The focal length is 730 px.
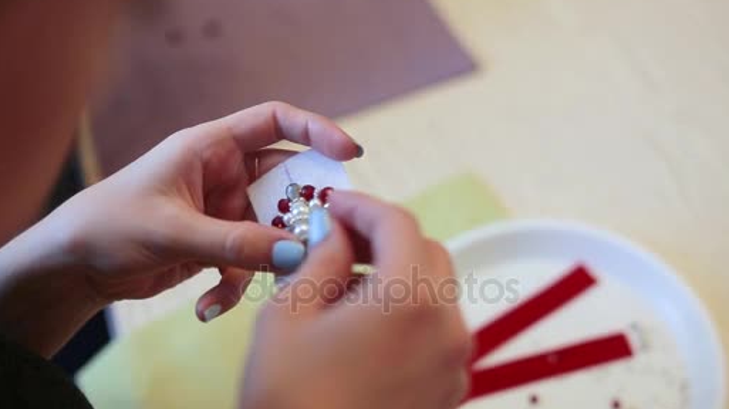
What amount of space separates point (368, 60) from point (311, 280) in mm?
474

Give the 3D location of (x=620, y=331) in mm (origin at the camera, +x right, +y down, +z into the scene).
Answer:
(197, 98, 560)

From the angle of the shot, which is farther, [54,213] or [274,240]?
[54,213]

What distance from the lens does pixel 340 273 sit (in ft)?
1.21

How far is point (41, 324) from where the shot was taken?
1.67ft

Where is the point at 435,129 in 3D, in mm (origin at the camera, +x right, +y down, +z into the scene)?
(70, -74, 722)

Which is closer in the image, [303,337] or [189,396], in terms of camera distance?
[303,337]

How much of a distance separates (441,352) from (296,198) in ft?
0.46

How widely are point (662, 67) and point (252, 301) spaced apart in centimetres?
48

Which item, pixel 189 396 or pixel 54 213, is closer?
pixel 54 213

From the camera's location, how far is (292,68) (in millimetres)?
781

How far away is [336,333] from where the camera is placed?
1.12ft

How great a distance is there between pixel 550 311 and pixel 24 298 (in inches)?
15.2

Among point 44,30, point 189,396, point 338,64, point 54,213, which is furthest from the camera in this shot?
point 338,64

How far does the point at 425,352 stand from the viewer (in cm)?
36

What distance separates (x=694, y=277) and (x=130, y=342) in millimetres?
461

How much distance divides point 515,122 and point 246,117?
1.10 feet

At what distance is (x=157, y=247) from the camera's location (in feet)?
1.47

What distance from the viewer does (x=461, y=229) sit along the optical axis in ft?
2.12

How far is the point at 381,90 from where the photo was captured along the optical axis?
0.76 meters

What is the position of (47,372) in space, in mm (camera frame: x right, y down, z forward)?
(-199, 106, 464)

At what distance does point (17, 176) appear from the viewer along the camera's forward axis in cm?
35

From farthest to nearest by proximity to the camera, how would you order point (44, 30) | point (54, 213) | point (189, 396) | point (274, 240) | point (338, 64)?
point (338, 64) > point (189, 396) > point (54, 213) > point (274, 240) > point (44, 30)
